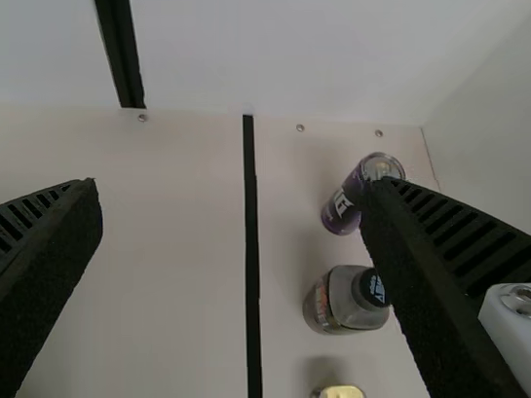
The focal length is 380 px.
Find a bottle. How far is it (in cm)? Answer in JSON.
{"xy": [346, 303], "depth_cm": 38.6}
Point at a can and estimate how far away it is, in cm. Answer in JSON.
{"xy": [341, 217], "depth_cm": 51.5}
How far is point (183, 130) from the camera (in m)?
0.606
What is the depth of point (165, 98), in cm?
59.7
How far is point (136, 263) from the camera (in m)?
0.498
